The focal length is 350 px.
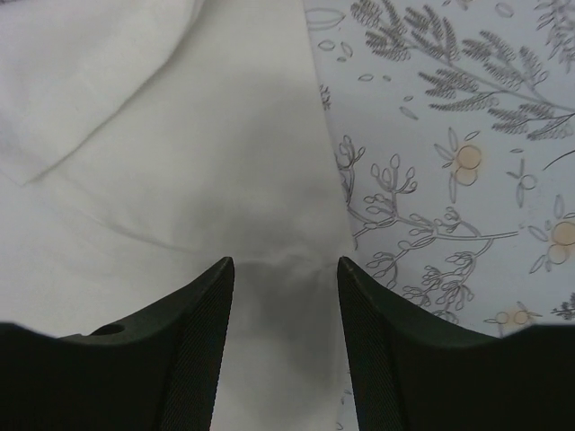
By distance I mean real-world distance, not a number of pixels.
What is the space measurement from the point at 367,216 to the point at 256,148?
0.058m

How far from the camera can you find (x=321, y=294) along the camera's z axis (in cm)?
16.4

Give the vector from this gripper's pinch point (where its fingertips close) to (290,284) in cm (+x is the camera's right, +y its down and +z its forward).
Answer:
(0.3, 1.1, 1.4)

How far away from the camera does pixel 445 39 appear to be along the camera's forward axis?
0.148m

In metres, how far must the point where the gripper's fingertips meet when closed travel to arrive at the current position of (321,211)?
0.029

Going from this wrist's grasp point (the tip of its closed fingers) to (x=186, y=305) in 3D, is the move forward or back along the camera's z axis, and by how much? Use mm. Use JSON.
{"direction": "back", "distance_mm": 58}

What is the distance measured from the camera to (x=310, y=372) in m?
0.169

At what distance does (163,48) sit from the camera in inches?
5.88

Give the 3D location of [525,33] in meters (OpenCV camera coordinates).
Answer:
(0.100, -0.078, 0.147)

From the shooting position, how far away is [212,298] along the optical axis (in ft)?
0.349

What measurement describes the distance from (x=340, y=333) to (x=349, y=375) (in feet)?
0.073

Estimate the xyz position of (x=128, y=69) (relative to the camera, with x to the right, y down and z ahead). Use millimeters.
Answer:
(-69, -65, 151)

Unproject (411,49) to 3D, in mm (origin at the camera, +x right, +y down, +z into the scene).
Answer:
(52, -72, 148)

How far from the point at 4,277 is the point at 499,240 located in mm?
230

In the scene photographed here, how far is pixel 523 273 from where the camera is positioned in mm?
161

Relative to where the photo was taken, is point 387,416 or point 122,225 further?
point 122,225

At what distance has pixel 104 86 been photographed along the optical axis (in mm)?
152

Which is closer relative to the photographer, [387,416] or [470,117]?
[387,416]

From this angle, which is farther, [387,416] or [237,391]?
[237,391]

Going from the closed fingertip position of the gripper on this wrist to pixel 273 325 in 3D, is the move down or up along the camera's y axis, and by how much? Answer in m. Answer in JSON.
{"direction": "down", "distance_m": 0.031}

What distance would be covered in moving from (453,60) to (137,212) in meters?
0.153

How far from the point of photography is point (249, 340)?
16.7 centimetres

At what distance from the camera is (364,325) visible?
0.313 feet

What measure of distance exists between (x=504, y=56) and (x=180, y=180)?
0.150 metres

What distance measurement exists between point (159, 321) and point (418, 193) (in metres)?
0.121
